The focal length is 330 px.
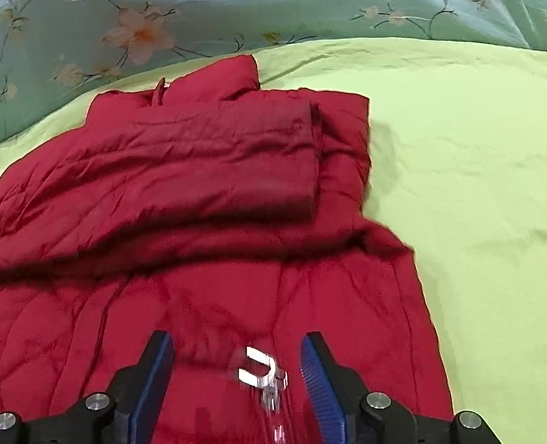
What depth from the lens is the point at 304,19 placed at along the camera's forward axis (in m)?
0.419

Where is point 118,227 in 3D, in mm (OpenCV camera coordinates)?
(-112, 2, 219)

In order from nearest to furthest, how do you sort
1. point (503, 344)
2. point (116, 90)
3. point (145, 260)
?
point (503, 344) → point (145, 260) → point (116, 90)

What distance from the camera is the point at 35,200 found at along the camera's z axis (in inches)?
9.95

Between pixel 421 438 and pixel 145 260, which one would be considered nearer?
pixel 421 438

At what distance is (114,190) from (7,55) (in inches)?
17.83

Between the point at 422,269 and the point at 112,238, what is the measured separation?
0.227 metres

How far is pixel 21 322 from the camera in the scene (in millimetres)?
220

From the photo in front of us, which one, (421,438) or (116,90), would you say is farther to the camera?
(116,90)

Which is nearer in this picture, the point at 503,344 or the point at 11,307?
the point at 503,344

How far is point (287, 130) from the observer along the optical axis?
237 millimetres

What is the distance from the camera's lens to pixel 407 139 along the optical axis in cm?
30.9

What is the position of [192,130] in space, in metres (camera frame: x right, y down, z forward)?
(-0.064, -0.075, 0.252)

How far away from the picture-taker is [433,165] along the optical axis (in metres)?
0.278

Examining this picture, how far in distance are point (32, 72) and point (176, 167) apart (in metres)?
0.452

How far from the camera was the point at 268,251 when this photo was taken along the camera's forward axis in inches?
8.44

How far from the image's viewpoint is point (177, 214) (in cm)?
21.3

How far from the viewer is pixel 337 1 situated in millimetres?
398

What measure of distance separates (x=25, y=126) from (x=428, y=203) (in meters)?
0.683

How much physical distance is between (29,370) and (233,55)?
482 mm

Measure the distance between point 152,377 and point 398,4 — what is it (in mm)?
545

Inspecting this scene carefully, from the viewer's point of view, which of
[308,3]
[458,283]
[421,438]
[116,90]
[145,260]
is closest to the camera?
[421,438]

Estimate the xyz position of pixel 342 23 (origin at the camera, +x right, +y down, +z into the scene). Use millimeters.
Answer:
(112, -300, 422)
